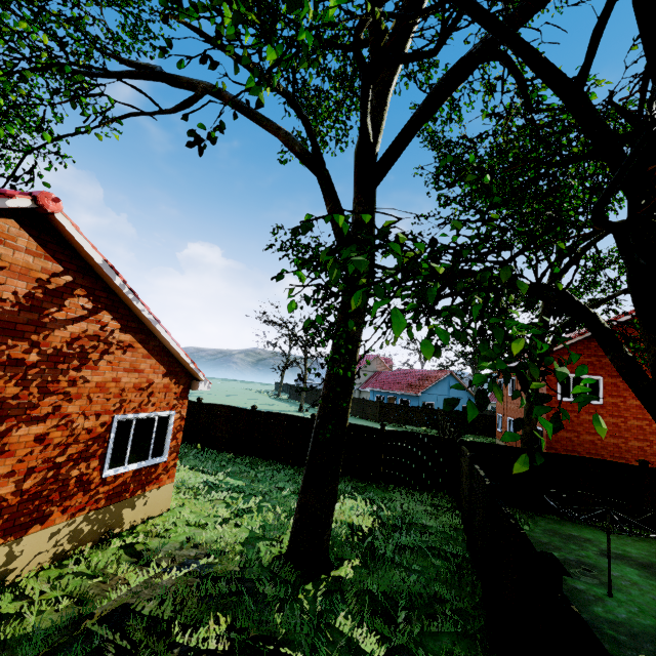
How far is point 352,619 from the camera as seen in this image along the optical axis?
239 inches

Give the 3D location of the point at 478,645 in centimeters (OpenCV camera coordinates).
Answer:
(261, 551, 570)

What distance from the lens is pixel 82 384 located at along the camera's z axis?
7035 millimetres

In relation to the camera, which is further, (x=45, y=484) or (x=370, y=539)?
(x=370, y=539)

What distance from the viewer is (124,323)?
792 centimetres

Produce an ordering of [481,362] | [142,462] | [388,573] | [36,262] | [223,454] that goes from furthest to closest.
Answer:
1. [223,454]
2. [142,462]
3. [388,573]
4. [36,262]
5. [481,362]

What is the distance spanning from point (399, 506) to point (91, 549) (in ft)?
29.1

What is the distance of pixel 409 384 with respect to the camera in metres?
42.2

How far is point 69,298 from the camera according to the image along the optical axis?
668cm

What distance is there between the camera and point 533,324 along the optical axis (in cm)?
218

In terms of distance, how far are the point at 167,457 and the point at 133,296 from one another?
482 cm

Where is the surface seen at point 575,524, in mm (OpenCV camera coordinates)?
(9062, 7186, 12008)

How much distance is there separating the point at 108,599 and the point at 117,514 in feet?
8.46

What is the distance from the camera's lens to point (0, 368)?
18.6 feet

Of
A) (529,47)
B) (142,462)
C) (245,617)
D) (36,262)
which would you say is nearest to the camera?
(529,47)

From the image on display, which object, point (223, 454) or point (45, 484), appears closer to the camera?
point (45, 484)

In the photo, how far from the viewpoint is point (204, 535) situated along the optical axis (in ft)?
26.6

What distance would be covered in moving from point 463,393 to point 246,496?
124ft

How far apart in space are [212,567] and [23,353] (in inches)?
226

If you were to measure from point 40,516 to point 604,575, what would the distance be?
13.3 metres

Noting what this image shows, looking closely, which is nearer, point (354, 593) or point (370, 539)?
point (354, 593)

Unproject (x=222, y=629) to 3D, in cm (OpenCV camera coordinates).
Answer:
(-175, 501, 545)

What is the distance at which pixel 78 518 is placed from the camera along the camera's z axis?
7.11 metres
